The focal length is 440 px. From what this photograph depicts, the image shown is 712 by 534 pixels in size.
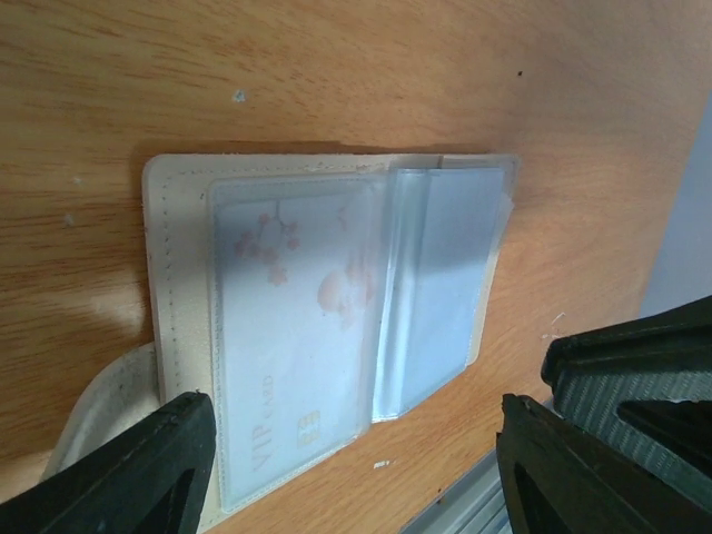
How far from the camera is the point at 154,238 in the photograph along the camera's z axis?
0.302 feet

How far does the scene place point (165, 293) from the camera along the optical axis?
9.6 centimetres

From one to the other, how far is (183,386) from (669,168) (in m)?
0.56

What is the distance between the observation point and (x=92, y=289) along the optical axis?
88 mm

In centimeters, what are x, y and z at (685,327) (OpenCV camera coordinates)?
(9.3, 1.8, 12.1)

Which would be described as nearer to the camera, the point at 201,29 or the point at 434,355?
the point at 201,29

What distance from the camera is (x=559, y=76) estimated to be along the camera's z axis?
214mm

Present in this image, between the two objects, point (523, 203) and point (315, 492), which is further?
point (523, 203)

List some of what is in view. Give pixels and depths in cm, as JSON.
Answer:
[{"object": "blossom card", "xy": [295, 334], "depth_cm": 12.6}]

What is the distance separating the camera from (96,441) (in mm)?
90

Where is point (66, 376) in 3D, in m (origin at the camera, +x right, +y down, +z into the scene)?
(-0.059, 0.023, 0.088)

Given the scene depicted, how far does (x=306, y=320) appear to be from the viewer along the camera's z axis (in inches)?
5.04

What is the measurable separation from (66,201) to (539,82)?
199 mm

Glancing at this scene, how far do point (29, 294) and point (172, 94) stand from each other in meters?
0.05

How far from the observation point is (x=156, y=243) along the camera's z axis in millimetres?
92

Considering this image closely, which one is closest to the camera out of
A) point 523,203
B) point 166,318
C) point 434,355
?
point 166,318

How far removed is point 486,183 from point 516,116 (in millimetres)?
44

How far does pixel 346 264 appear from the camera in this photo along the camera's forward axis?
0.13 metres
